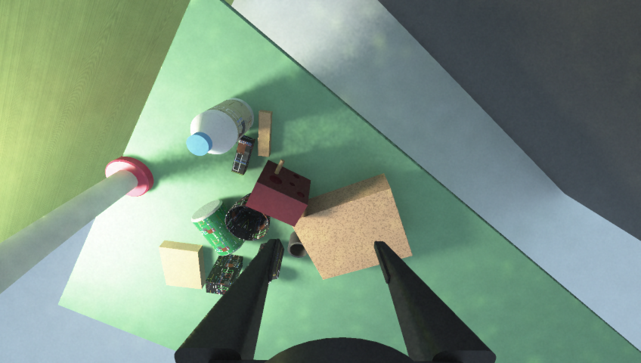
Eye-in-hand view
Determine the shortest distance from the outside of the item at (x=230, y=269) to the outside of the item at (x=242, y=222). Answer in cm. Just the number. 13.0
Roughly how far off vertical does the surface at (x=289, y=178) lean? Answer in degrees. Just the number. 0
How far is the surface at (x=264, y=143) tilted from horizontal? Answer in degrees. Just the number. 1
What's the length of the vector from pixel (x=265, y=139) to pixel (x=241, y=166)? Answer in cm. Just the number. 7.7
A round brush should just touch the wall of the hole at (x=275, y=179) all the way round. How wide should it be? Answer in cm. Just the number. 2.6
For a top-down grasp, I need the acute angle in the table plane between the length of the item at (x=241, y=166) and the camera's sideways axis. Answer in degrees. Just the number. 68
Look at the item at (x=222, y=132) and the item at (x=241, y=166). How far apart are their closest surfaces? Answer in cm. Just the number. 0.5
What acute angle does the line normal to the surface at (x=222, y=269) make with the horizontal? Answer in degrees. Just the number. 0
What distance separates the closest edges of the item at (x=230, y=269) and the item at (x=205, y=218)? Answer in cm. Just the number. 5.2
